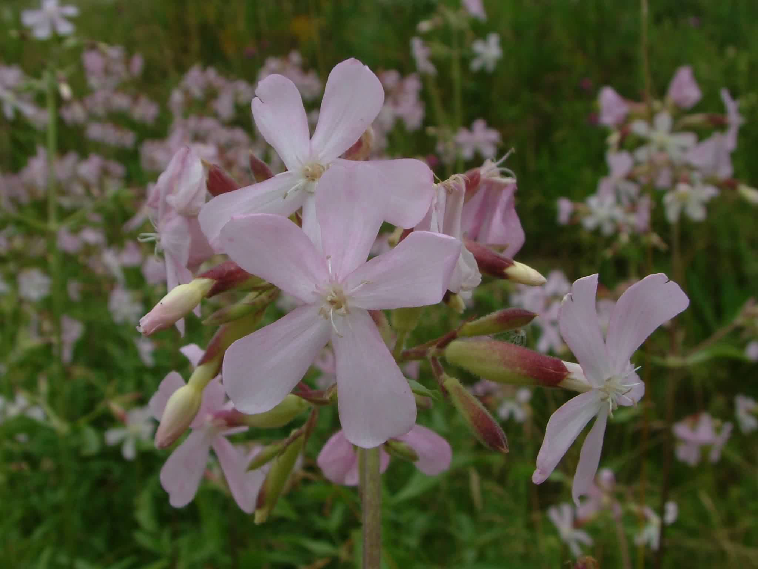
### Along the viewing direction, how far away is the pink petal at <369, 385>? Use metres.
0.148 m

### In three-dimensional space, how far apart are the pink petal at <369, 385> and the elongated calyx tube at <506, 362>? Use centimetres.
2.7 cm

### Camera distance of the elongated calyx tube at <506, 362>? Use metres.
0.164 m

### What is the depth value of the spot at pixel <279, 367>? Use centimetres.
14.9 cm

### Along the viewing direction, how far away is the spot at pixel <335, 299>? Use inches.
6.0 in

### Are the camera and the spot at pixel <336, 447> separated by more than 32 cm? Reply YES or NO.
NO

